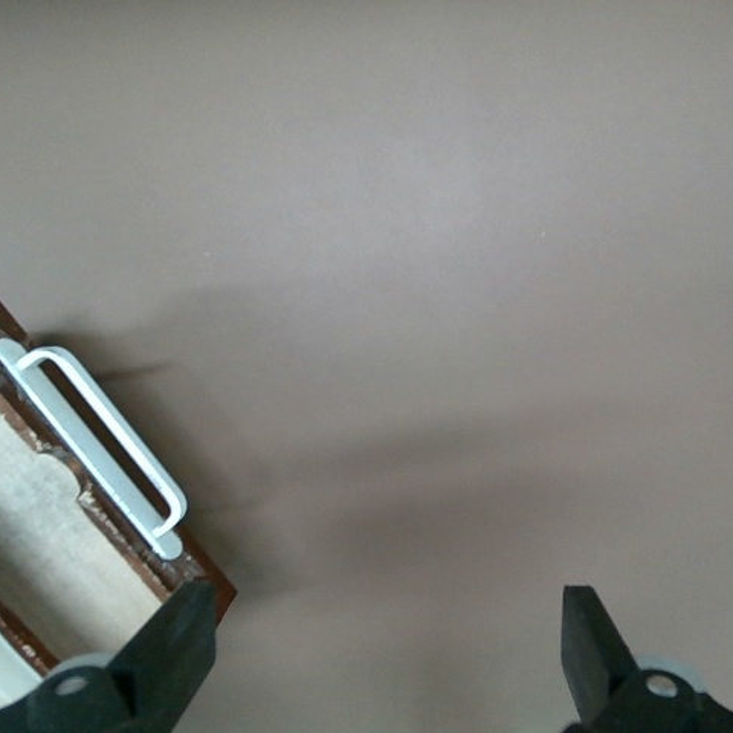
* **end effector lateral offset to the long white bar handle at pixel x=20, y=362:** 11.4 in left
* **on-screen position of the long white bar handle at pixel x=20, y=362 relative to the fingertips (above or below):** above
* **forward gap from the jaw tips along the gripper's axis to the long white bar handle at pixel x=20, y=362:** 11.1 in
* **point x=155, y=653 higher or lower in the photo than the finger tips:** lower
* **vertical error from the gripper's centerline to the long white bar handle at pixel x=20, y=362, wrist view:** 0.6 in up
